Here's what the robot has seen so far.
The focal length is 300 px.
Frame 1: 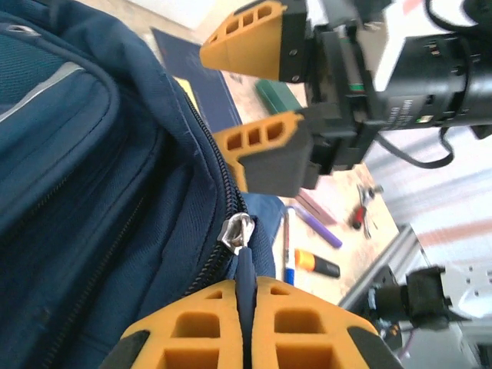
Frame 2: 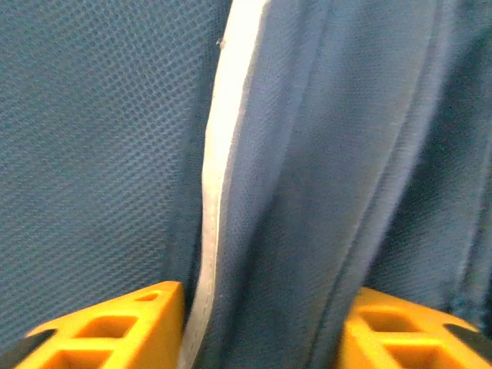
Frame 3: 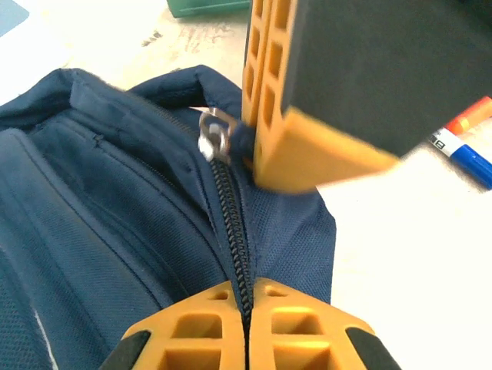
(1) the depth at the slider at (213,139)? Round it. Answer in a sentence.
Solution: I'd say 9 cm.
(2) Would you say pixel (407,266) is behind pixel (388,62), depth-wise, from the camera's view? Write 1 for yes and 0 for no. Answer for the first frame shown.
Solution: 1
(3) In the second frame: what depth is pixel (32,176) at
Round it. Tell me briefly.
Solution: 9 cm, roughly.
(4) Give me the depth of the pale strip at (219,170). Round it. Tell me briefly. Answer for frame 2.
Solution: Approximately 8 cm.
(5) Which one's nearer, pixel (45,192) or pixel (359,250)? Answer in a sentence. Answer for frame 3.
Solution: That's pixel (45,192).
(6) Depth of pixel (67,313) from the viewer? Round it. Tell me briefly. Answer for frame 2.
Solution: About 9 cm from the camera.
